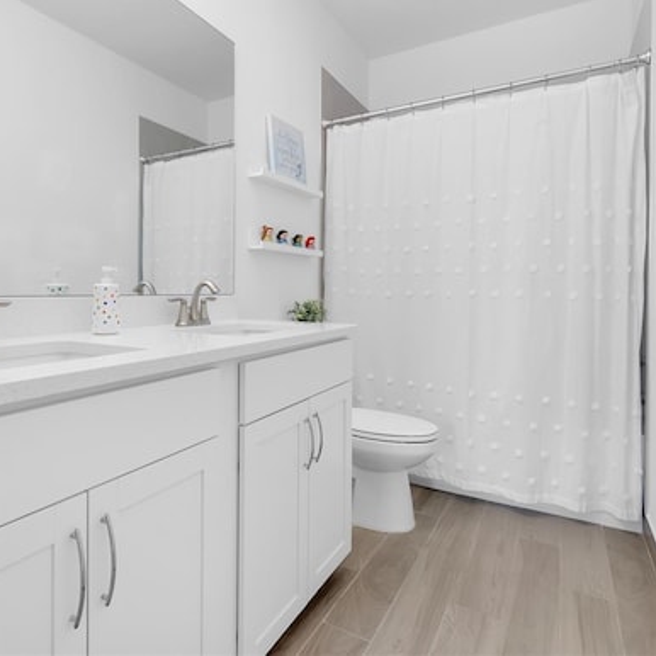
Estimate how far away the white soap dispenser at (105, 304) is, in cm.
142.5
